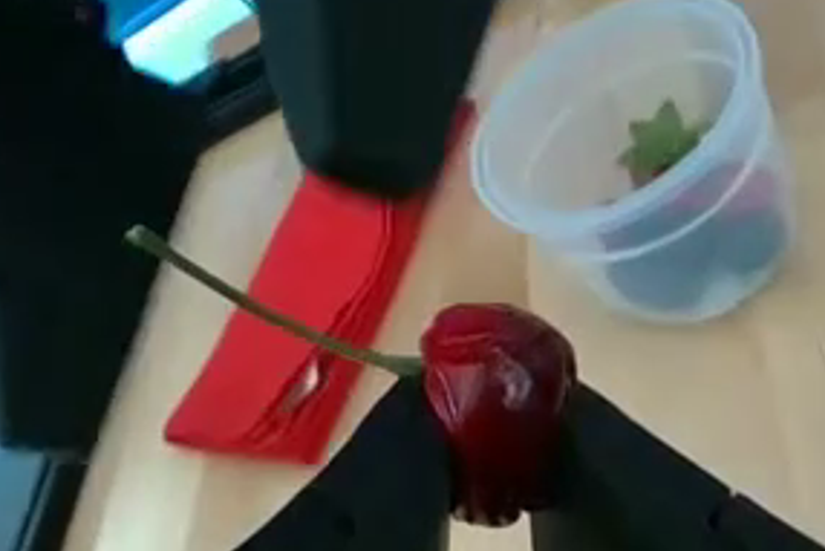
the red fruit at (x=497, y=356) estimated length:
2 cm
